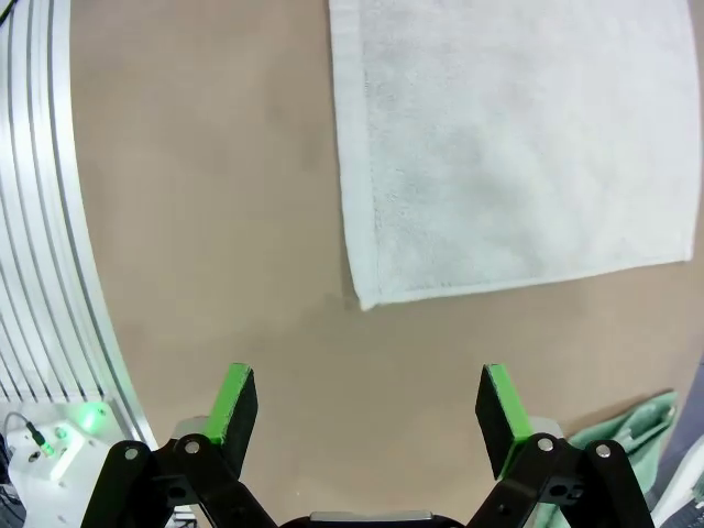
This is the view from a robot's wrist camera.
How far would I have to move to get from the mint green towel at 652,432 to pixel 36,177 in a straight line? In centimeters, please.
72cm.
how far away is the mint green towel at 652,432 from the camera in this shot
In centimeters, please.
33cm.
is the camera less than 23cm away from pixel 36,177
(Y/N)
N.
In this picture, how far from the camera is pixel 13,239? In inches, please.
13in.
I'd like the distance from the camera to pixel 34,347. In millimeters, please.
369mm.
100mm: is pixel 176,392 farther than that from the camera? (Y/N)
Y.
